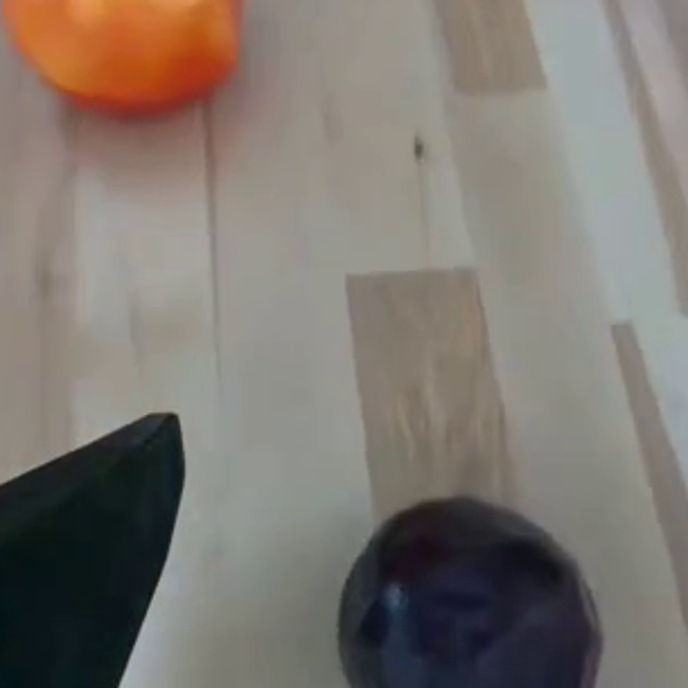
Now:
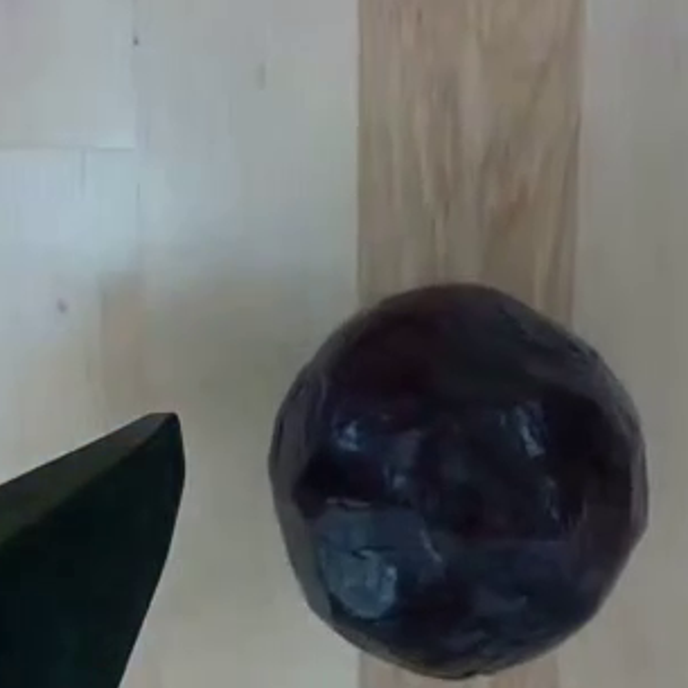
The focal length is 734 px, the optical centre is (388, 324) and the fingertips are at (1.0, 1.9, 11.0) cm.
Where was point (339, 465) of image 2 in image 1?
[390, 610]
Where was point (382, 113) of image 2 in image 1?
[377, 404]
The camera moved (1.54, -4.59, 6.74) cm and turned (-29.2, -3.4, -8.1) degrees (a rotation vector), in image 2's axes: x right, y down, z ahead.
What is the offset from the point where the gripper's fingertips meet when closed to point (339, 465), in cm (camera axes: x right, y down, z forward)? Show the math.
Match in image 1: (390, 610)
Lens distortion: small
Without the rotation = (390, 610) rotated by (29.2, 3.4, 8.1) degrees = (421, 224)
Shift in y = 224 - 465 = -241 px
Pixels from centre = 224 - 324 = -100 px
Depth = (focal length * move down - pixels from centre * move ahead) / shift = (734 * (-4.59) - (-100) * 6.74) / (-241) = (-3369.06 - (-674)) / (-241) = -2695.06 / (-241) = 11.2 cm
Right of the camera = (x - centre x) * depth / focal length = (339 - 388) * 11.2 / 734 = -0.7 cm
Down from the camera = (y - centre y) * depth / focal length = (465 - 324) * 11.2 / 734 = 2.2 cm
Offset = (right, down, depth) - fingertips = (-0.7, 2.2, 11.2) - (1.0, 1.9, 11.0) = (-1.7, 0.3, 0.2) cm
If I closed now, would that point be between the fingertips? yes
